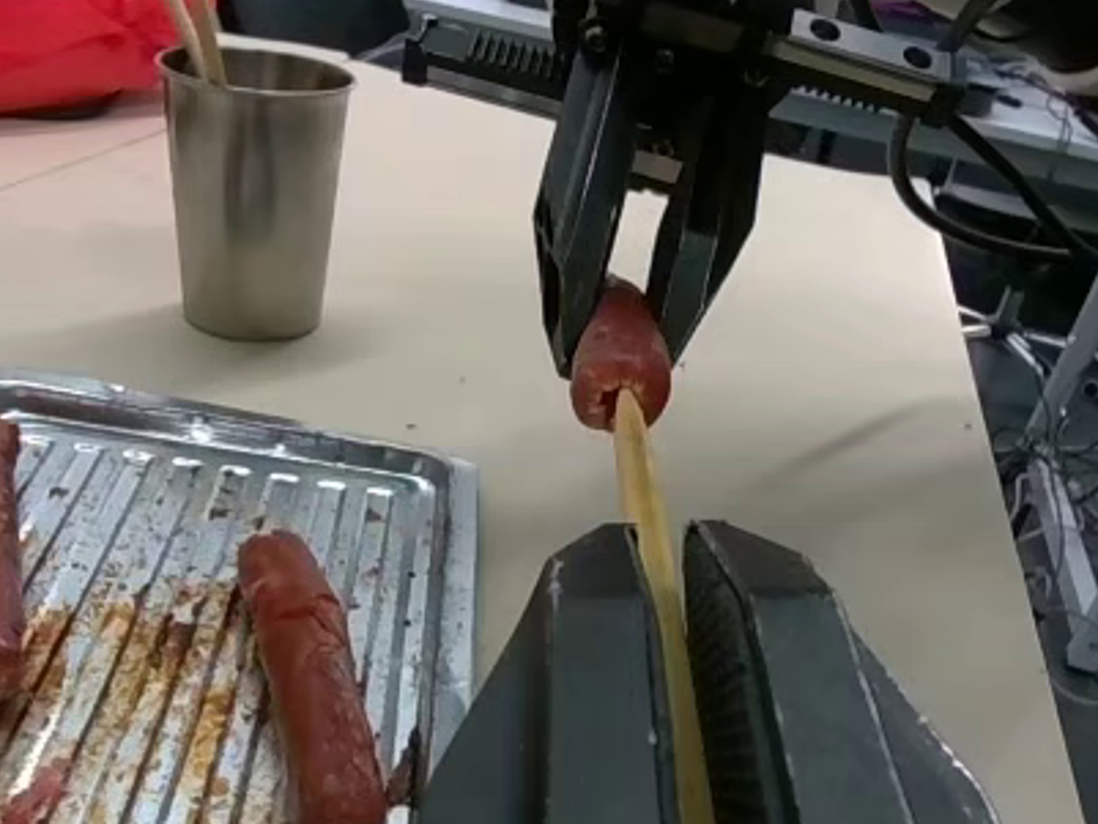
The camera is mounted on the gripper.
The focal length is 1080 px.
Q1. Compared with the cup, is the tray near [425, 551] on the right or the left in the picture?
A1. Right.

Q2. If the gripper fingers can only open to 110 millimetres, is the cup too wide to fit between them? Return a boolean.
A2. False

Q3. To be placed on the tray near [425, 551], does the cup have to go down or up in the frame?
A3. Down.

